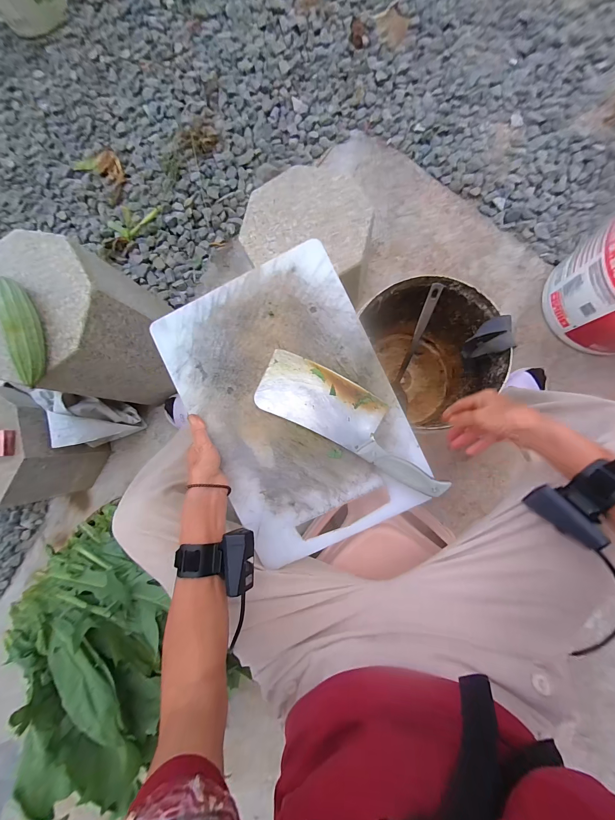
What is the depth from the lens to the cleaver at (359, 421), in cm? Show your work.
Edge pixels: (258, 384), (451, 485)
Real size across the line of sight ≈ 29.5 cm
Size in the image = √((451 - 258)² + (485 - 384)²) = 218 px
Focal length ≈ 300 px
Distance from the camera = focal length × real size / size in the image = 300 × 29.5 / 218 = 40.6 cm
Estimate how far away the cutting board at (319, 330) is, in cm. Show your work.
Edge pixels: (229, 281), (361, 531)
Real size across the line of sight ≈ 40.0 cm
Size in the image = √((361 - 229)² + (531 - 281)²) = 283 px
Distance from the camera = focal length × real size / size in the image = 300 × 40.0 / 283 = 42.4 cm
